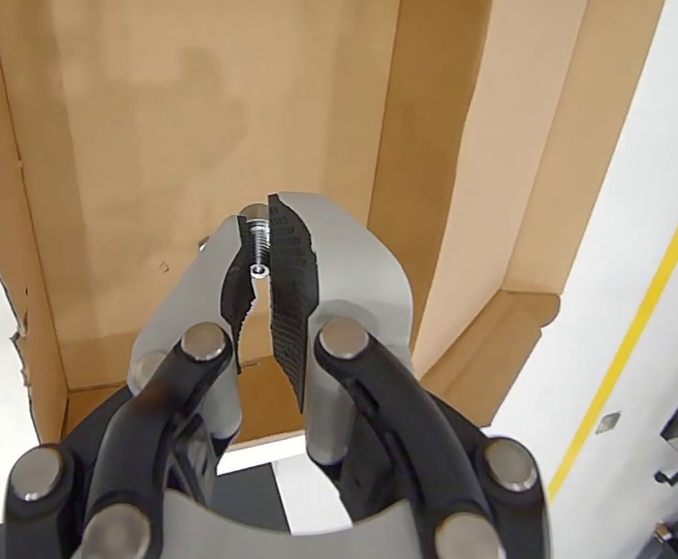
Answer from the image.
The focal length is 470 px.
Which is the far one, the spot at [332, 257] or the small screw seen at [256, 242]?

The small screw seen at [256, 242], I'd say.

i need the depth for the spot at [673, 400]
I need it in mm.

Roughly 2445 mm from the viewpoint.

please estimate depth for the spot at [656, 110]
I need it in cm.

134.9 cm from the camera.

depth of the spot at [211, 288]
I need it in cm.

That's 10.2 cm.

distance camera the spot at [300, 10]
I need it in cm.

About 22.6 cm from the camera.

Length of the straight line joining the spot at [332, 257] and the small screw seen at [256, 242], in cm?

Looks like 3.1 cm.

